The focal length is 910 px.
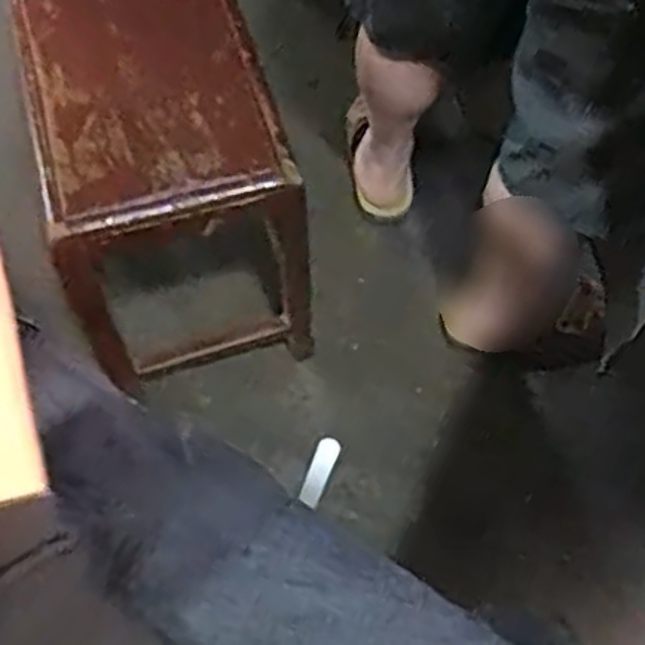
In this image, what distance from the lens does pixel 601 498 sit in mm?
1196

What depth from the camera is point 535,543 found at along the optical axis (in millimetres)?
1188

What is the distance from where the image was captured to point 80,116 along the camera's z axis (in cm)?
90.6

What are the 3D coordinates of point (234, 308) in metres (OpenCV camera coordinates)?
(-0.120, -0.021, 1.269)

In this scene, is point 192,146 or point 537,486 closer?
point 192,146

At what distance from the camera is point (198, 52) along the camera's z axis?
3.187 ft

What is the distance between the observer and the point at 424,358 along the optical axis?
4.065 feet

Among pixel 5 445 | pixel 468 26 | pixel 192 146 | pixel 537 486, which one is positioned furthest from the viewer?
pixel 537 486

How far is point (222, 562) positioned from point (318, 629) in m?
0.053

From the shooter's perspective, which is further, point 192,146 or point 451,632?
point 192,146

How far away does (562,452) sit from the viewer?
1224 mm

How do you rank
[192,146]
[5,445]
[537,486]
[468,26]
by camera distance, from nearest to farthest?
[5,445]
[468,26]
[192,146]
[537,486]

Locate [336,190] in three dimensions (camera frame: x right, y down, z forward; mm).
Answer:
(22, -199, 1365)

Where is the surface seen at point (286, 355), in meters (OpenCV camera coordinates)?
(-0.048, 0.044, 1.254)

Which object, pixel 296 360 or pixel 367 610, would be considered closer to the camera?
pixel 367 610

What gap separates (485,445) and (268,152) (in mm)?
545

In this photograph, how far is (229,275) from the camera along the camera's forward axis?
1.268 m

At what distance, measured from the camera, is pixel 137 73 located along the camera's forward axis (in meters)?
0.950

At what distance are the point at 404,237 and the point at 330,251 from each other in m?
0.117

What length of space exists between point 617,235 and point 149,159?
0.461 metres

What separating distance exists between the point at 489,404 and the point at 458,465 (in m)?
0.092

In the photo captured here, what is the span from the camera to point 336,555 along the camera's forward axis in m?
0.434

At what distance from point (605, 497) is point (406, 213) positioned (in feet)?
1.605
